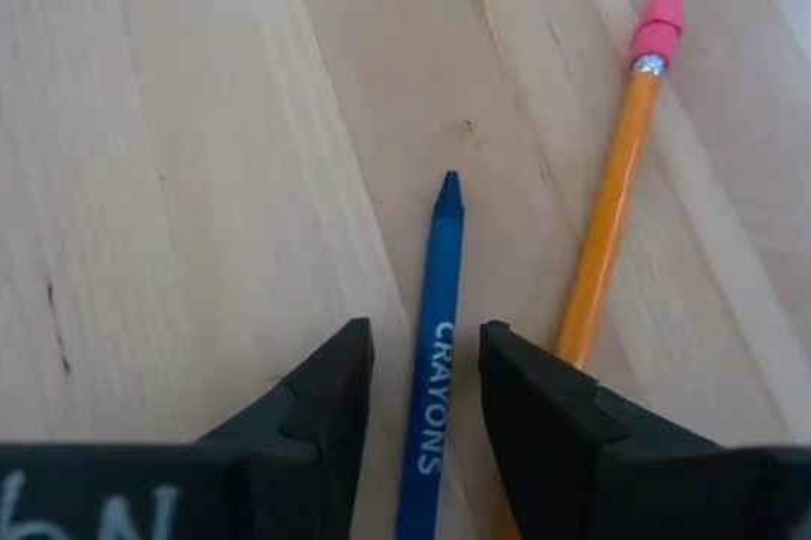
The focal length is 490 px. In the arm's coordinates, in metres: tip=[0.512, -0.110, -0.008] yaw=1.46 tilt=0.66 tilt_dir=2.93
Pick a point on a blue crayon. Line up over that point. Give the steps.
Blue crayon: at (431, 360)
Going straight down, the gripper lands at: (432, 352)
Offset right in the picture ≈ -0.001 m
Offset up in the picture ≈ -0.002 m
Picture right, in the arm's axes = (cos(yaw), sin(yaw)) = (cos(1.46), sin(1.46)) = (0.111, 0.994)
Picture up, in the arm's axes = (-sin(yaw), cos(yaw)) = (-0.994, 0.111)
Move = offset right * picture right + offset up * picture up = -0.001 * (0.111, 0.994) + (-0.002) * (-0.994, 0.111) = (0.002, -0.001) m
New position = tip + move = (0.512, -0.110) + (0.002, -0.001) = (0.514, -0.111) m
Distance to move = sqrt(0.002^2 + (-0.001)^2) = 0.002 m
Already lined up (within 0.02 m)? 0.002 < 0.02, so yes
